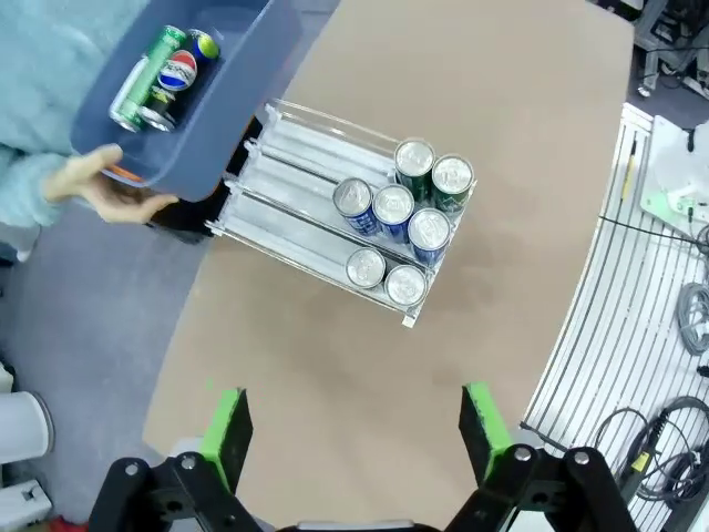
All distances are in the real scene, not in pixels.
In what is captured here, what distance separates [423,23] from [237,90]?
0.49m

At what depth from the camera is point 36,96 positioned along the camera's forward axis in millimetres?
362

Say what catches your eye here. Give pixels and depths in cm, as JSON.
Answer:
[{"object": "dispenser", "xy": [297, 165], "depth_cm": 65.9}]

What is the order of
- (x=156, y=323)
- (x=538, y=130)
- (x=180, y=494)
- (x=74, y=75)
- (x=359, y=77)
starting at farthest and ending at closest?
1. (x=156, y=323)
2. (x=359, y=77)
3. (x=538, y=130)
4. (x=74, y=75)
5. (x=180, y=494)

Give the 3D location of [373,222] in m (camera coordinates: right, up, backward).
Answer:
(0.024, 0.065, -0.548)

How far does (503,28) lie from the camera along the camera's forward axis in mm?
633

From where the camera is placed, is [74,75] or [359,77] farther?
[359,77]

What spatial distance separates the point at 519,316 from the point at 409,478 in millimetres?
311

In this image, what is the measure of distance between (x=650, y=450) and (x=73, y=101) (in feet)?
3.78

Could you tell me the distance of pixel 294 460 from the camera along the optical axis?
61.2 cm

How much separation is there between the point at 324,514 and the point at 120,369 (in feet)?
5.03

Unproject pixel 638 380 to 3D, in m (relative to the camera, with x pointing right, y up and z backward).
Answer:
(0.568, -0.224, -0.641)

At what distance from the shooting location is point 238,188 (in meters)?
0.67

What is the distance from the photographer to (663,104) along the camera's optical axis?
1.37m

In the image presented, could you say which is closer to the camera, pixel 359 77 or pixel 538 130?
pixel 538 130

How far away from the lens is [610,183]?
698mm

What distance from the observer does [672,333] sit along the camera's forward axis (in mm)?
641

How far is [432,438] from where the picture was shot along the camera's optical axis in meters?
0.58
